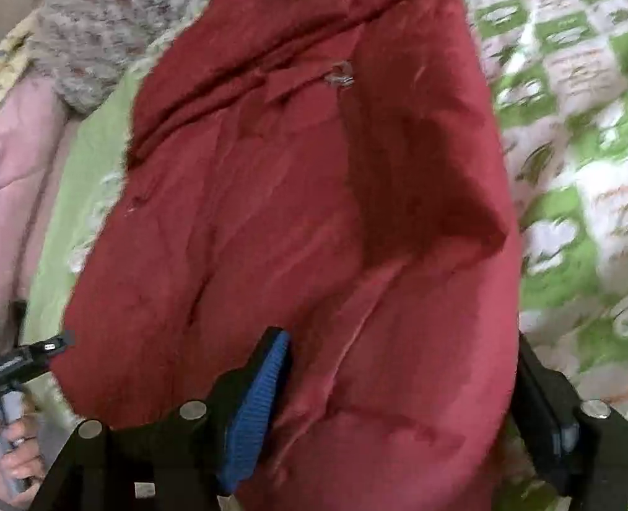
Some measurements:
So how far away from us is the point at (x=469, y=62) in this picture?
Roughly 14.1 centimeters.
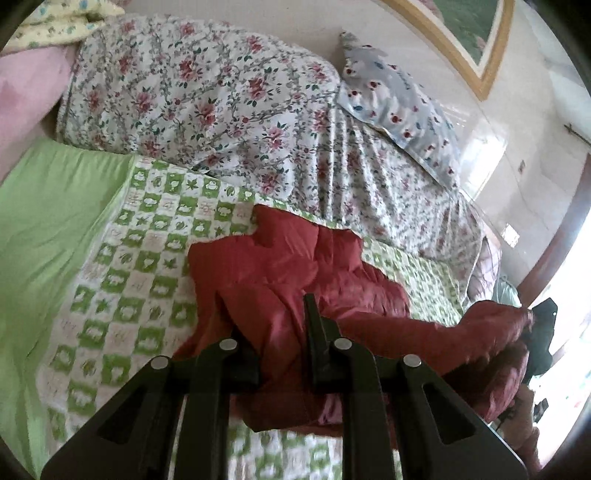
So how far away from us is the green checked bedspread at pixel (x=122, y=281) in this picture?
Roughly 28.0 centimeters.
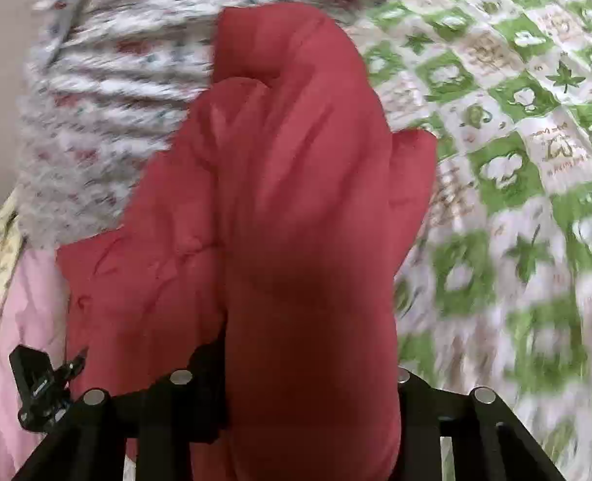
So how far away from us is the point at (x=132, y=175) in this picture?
Roughly 44.2 centimeters.
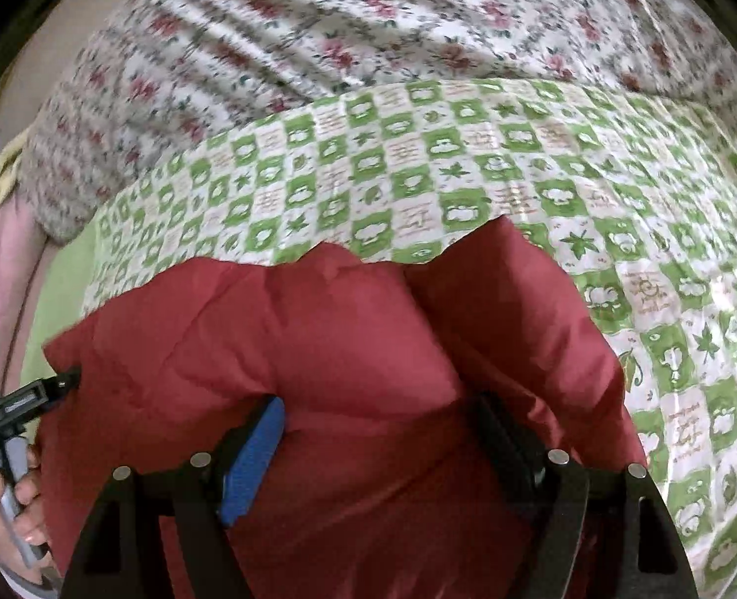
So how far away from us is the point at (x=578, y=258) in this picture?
Roughly 16.8 centimeters.
